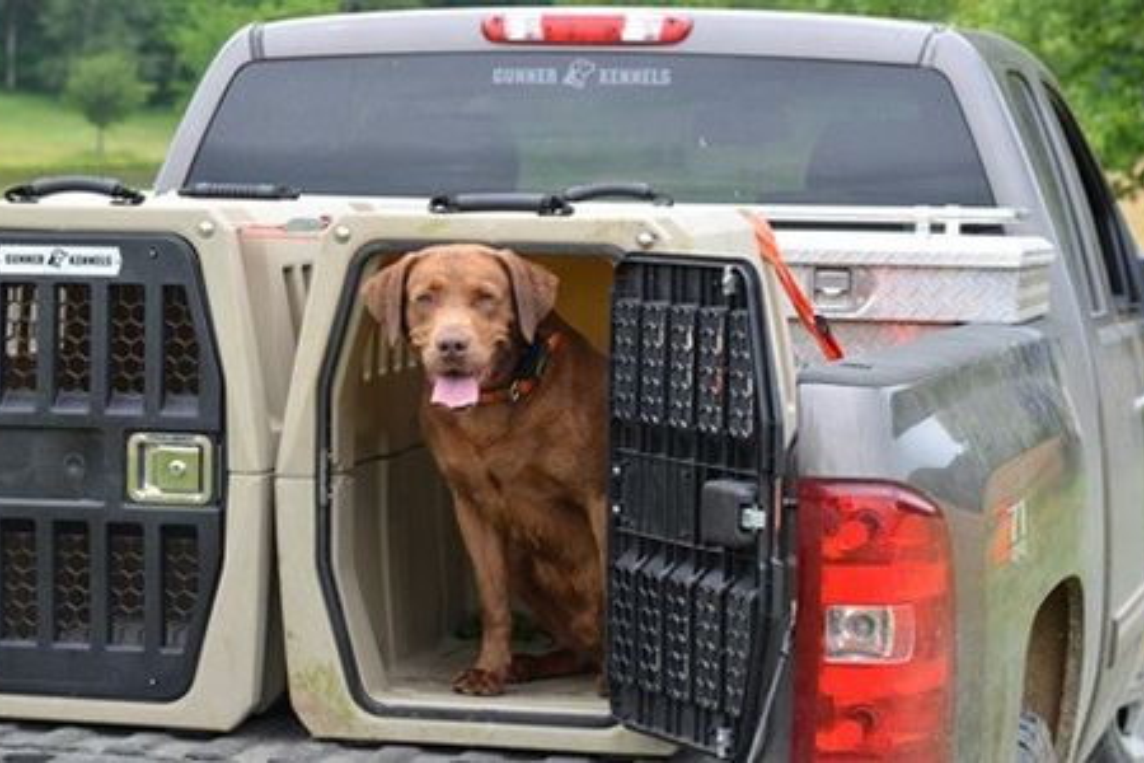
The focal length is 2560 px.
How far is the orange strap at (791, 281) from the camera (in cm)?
437.9
